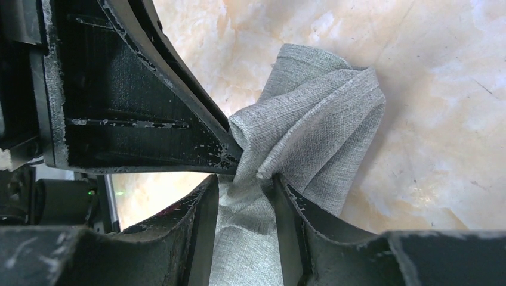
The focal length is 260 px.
- What's the fingertip-to-target distance if the target is the cloth at pixel (302, 132)? Round it. Write numbers in words.
- four centimetres
